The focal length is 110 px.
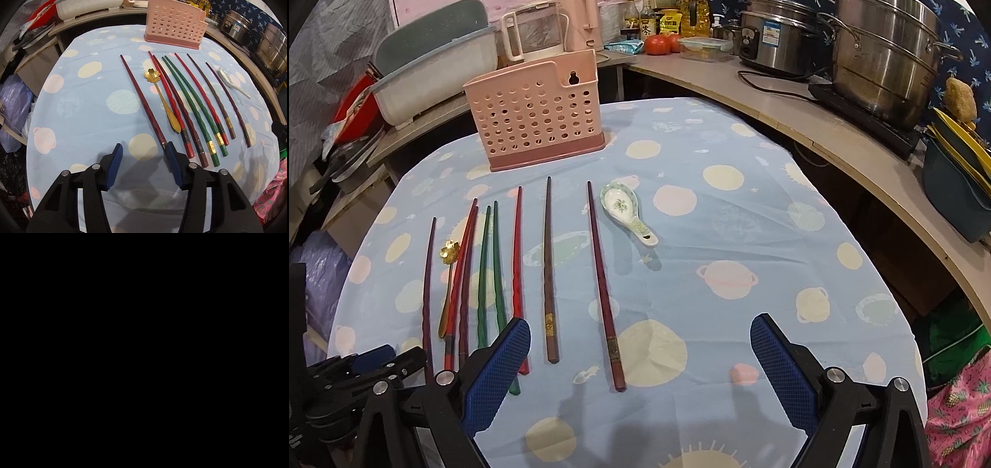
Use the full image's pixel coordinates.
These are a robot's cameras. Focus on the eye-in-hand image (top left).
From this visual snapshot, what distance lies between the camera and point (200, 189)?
1.99 inches

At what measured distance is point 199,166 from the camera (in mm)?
73

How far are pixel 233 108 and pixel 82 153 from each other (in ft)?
0.917

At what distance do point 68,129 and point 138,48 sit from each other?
0.238 metres

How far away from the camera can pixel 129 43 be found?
0.250 m

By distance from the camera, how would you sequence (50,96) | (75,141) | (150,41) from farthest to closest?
1. (150,41)
2. (50,96)
3. (75,141)

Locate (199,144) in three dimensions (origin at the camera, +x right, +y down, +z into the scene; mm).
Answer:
(75, 37, 132)

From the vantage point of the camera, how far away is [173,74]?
7.68 inches

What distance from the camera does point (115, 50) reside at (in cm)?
22.7

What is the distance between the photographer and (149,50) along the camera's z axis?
236mm

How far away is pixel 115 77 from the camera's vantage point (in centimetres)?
18.1

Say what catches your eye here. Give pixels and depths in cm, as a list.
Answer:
- white ceramic spoon (230, 82): 21.3 cm
- pink perforated utensil holder (175, 25): 21.7 cm
- blue spotted tablecloth (81, 111): 14.4 cm
- gold flower spoon (162, 100): 16.5 cm

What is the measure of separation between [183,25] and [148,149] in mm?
324

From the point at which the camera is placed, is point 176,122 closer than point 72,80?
Yes

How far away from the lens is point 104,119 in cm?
14.1

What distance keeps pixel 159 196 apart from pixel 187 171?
0.195 feet

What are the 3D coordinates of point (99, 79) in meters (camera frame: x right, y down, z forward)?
(-0.078, -0.066, 0.177)

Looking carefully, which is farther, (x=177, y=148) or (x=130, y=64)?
(x=130, y=64)
